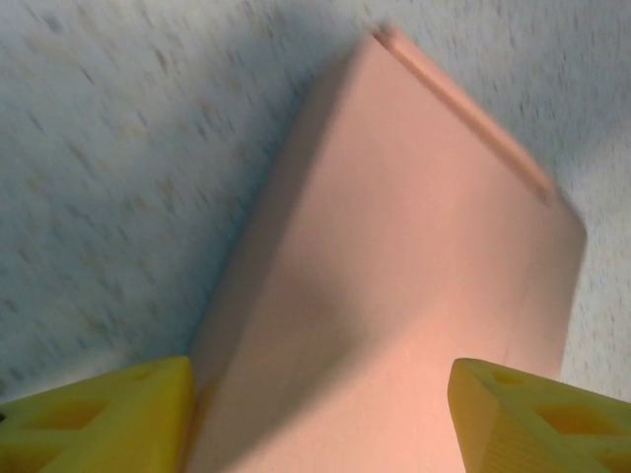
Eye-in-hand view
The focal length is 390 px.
the surface at [460, 342] or the surface at [268, 435] nearer to camera
=> The surface at [268, 435].
how far is it the surface at [109, 36] to the surface at [323, 275]
=> 0.092 m.
Is the separation between the surface at [323, 275] and the camera under 0.16 m? (Y/N)
=> Y.
From where this photo was taken, how far away is the surface at [109, 36]?
=> 0.110 m.
Can you tell how far the surface at [269, 335] is from the camera?
=> 0.092 m.
